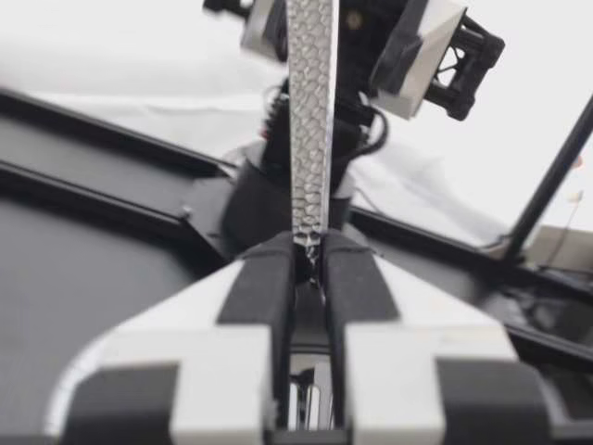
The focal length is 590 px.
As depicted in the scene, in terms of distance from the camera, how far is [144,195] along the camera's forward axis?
63.2 cm

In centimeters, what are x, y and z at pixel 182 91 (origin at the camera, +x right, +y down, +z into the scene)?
(-20.7, -20.2, 92.9)

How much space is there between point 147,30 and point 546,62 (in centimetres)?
57.5

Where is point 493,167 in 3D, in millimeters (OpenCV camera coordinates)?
(247, -72, 819)

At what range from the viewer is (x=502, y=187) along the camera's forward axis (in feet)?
2.671

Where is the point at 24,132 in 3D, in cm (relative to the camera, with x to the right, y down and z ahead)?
(-32.2, -9.7, 65.4)

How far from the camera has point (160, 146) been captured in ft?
2.317

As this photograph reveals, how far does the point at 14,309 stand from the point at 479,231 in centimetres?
60.5

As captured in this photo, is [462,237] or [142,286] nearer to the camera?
[142,286]

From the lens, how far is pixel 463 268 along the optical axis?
2.476ft

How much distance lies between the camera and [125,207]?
1.888 ft

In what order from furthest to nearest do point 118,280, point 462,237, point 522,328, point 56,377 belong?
1. point 462,237
2. point 522,328
3. point 118,280
4. point 56,377

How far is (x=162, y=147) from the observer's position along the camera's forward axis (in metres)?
0.707

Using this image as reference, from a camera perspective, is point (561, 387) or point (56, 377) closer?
point (56, 377)

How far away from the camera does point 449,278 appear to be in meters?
0.716

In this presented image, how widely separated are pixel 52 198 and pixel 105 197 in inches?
1.90

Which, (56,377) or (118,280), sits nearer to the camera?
(56,377)

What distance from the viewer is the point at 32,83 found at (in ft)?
2.613

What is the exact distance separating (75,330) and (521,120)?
1.988ft

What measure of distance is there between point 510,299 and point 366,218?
20.3 cm

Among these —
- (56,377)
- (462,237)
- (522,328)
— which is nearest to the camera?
(56,377)

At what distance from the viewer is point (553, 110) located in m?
0.750

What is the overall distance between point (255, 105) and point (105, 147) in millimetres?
318
